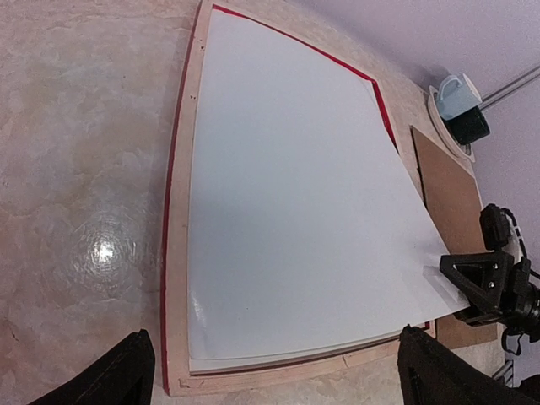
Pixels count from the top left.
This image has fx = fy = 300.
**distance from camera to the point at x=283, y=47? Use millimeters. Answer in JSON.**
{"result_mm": 390}

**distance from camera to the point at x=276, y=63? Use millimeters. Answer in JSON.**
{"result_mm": 368}

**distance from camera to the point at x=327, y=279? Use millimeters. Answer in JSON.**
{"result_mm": 263}

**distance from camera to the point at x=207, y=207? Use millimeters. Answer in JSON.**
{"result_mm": 240}

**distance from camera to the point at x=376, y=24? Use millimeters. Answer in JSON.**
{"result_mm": 530}

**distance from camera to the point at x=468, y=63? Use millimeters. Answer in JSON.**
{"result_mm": 599}

